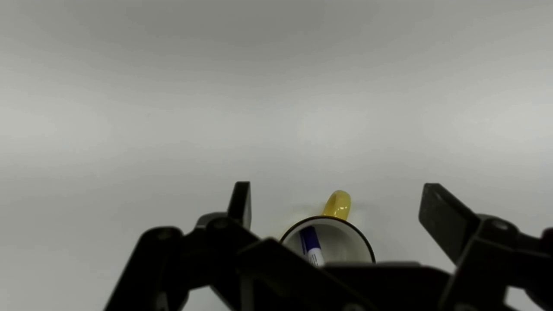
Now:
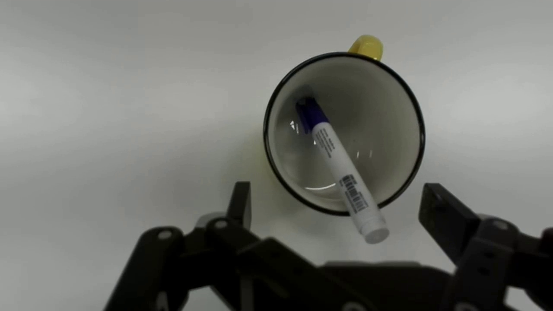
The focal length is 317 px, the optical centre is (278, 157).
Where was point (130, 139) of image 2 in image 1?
hidden
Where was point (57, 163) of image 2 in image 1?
hidden
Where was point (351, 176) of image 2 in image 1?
hidden
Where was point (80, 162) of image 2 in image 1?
hidden
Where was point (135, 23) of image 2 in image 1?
[191, 171]
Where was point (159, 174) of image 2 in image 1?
hidden
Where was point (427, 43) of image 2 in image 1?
[396, 172]
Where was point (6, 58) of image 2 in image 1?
[112, 200]
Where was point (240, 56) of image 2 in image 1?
[261, 190]
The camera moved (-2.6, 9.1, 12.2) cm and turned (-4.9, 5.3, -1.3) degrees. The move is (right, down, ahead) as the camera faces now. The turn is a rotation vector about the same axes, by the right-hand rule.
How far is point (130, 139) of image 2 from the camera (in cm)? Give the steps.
In image 1: hidden, so can't triangulate
Estimated depth ~ 25.1 cm
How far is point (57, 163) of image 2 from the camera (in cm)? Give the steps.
In image 1: hidden, so can't triangulate
Estimated depth ~ 24.3 cm
